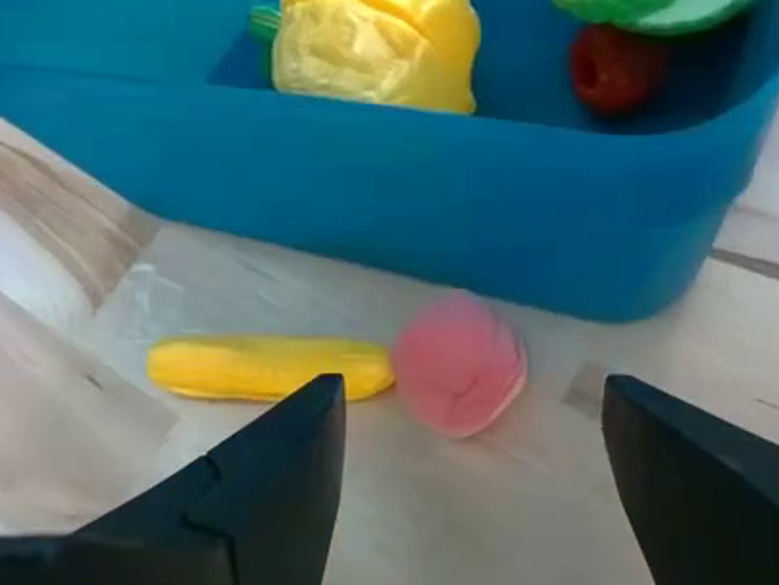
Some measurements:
The fingertips would come level with the shiny red round toy fruit at pixel (620, 58) after a forward move of 6.3 cm.
Compared with the fingertips, the shiny red round toy fruit at pixel (620, 58) sits off to the side by 3.4 cm to the right.
In this camera frame, the fingers aim at the shiny red round toy fruit at pixel (620, 58) once they move up.
